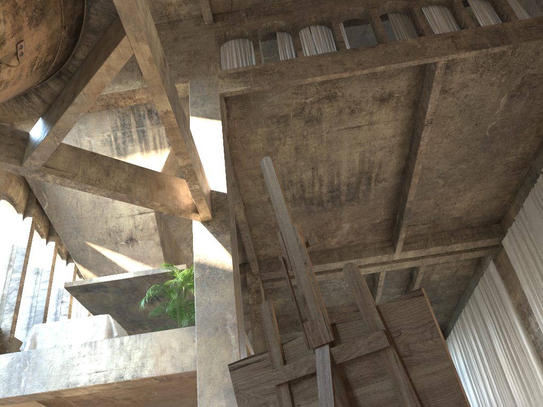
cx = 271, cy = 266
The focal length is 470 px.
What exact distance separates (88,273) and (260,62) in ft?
19.2

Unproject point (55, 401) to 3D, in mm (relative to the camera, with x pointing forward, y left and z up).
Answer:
(8939, 4145, -2590)

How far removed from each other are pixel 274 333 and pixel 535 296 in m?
14.4

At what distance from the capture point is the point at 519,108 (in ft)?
36.8

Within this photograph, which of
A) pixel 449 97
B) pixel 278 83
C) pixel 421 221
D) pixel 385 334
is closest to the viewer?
pixel 385 334

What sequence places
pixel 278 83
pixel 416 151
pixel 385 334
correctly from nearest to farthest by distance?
1. pixel 385 334
2. pixel 278 83
3. pixel 416 151

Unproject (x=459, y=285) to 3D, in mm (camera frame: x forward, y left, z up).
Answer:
(19185, -7739, -800)

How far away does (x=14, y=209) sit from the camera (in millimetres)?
41874

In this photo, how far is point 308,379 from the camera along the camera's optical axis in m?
1.38

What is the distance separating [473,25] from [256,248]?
8.49 metres

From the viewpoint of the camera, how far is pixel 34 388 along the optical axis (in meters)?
6.92

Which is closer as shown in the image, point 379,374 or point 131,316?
point 379,374

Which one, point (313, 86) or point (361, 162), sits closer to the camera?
point (313, 86)

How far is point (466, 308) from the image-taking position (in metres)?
19.3

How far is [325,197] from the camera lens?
13.3m

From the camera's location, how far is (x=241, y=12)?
1057 cm

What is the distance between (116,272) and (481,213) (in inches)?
442

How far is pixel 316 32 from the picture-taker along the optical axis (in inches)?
411

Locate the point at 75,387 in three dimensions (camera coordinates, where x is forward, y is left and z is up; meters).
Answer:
(6.86, 2.89, -1.78)

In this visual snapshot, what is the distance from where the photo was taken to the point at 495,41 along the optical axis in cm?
912

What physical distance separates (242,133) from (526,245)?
351 inches

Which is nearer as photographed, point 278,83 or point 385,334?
point 385,334

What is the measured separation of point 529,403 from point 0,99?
53.0ft
